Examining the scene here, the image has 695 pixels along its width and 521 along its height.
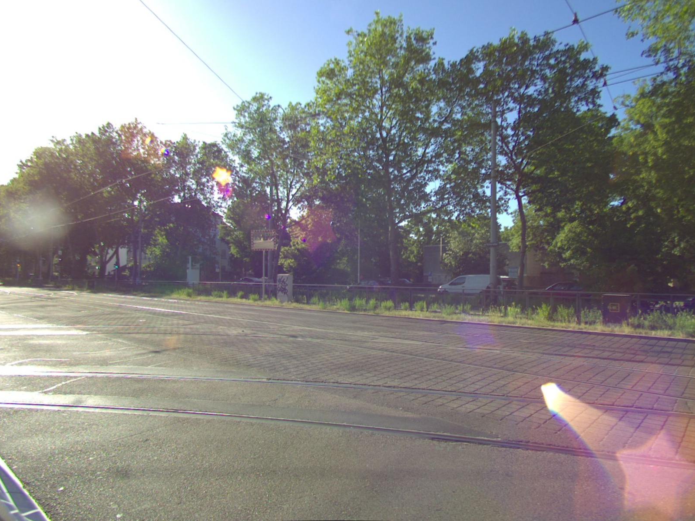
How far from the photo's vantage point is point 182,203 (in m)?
56.9

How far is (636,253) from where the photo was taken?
19255 mm

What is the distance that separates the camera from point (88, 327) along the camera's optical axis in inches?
479

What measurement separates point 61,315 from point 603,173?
2444cm

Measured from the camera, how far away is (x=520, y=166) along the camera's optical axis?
24.5 meters

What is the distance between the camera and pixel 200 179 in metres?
49.4

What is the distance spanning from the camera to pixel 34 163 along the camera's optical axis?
49683 millimetres

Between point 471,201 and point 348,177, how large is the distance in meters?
8.83

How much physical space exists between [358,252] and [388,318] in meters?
41.5

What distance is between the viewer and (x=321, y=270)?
31.2 m

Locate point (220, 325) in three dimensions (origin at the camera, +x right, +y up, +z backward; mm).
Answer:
(-3761, -1862, -12724)

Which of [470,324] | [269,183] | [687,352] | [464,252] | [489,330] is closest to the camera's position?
[687,352]

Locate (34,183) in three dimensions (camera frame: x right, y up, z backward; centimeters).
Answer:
(-3657, 874, -4995)

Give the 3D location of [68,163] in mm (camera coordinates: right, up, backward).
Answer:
(-33755, 11368, -51676)

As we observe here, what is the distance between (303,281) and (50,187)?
37.7 metres

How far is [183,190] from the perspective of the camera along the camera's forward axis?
48254mm

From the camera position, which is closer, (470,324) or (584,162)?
(470,324)

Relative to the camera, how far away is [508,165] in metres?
27.9

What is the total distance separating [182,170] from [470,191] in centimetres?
3254

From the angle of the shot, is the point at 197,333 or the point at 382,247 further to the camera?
the point at 382,247

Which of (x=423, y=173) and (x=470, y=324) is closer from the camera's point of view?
(x=470, y=324)

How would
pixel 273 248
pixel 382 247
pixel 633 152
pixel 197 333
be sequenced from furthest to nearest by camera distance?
pixel 382 247 > pixel 633 152 > pixel 273 248 > pixel 197 333

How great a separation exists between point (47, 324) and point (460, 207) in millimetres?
25407
